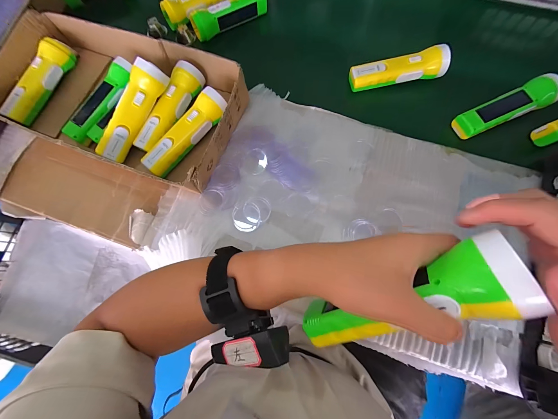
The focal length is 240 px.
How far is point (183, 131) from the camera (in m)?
0.37
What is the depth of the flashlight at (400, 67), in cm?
42.9
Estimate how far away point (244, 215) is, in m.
0.38
